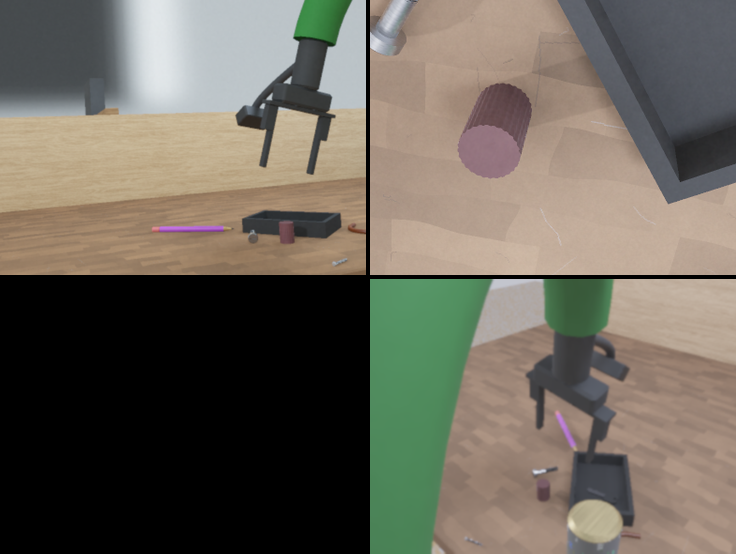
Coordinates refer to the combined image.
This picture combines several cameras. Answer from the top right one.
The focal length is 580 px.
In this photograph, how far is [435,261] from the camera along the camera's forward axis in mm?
255

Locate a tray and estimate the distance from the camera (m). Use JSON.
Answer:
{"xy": [724, 47], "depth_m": 0.187}

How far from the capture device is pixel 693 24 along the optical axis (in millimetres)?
184

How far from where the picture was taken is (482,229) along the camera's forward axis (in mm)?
242

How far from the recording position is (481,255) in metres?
0.250

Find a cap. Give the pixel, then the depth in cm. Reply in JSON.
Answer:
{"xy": [496, 131], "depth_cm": 18.1}

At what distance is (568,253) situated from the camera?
0.244m
